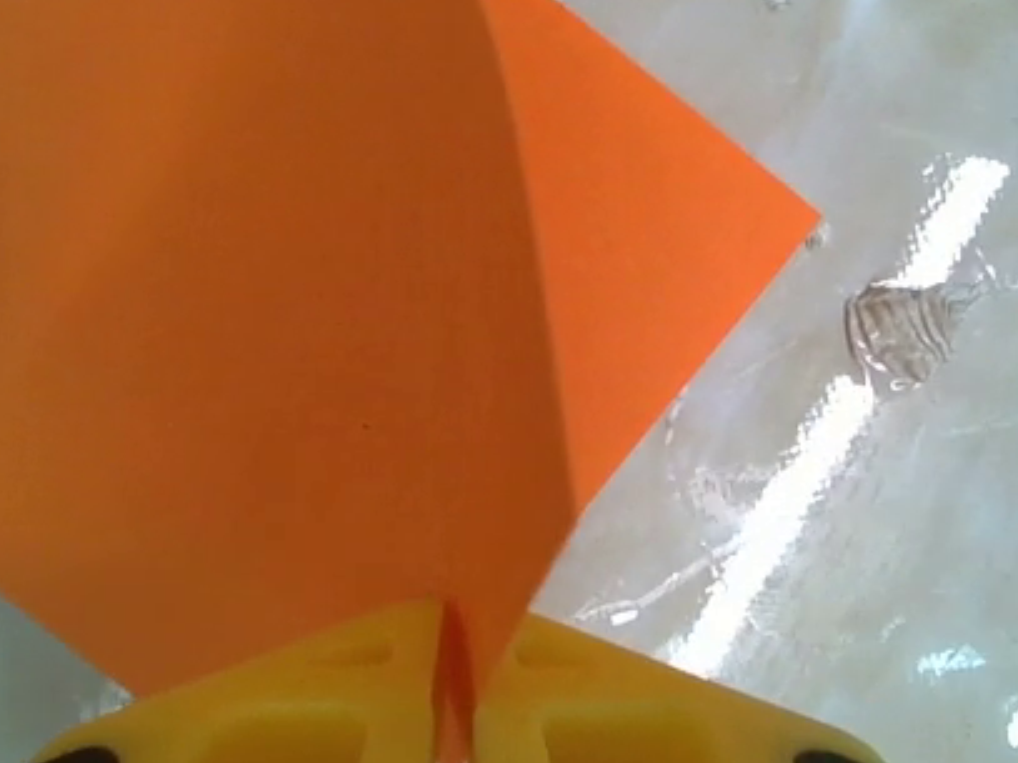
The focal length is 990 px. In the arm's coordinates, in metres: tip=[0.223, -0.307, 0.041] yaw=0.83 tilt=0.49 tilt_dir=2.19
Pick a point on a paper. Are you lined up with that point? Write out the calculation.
Paper: pixel (116, 183)
Where the gripper would land: (434, 581)
Error right in the picture ≈ -0.038 m
Error up in the picture ≈ 0.048 m
Picture right, in the arm's axes = (cos(yaw), sin(yaw)) = (cos(0.83), sin(0.83)) = (0.675, 0.738)
Picture up, in the arm's axes = (-sin(yaw), cos(yaw)) = (-0.738, 0.675)
Move = error right · picture right + error up · picture up = -0.038 · (0.675, 0.738) + 0.048 · (-0.738, 0.675) = (-0.061, 0.004) m
New position = tip + move = (0.223, -0.307) + (-0.061, 0.004) = (0.162, -0.303) m
Distance to move = √((-0.061)² + 0.004²) = 0.061 m
Lined up (within 0.02 m)? 0.061 ≥ 0.02, so no
